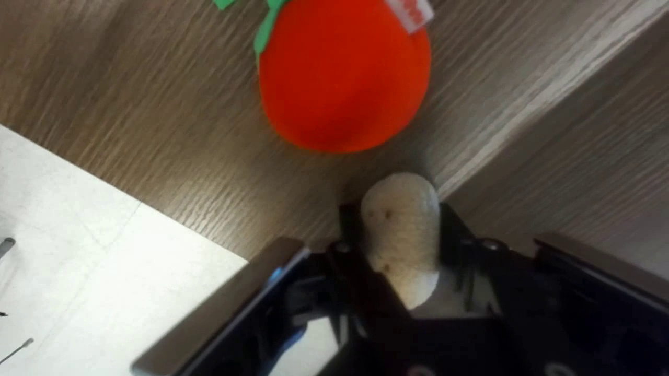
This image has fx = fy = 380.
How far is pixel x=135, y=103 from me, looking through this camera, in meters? 0.150 m
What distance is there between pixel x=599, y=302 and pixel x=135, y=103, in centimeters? 17.0 cm
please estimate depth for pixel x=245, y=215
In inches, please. 7.0 in
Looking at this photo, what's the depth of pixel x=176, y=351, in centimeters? 8.4 cm
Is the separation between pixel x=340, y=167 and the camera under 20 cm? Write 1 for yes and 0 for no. 1
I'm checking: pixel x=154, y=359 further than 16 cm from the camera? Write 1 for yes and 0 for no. 0
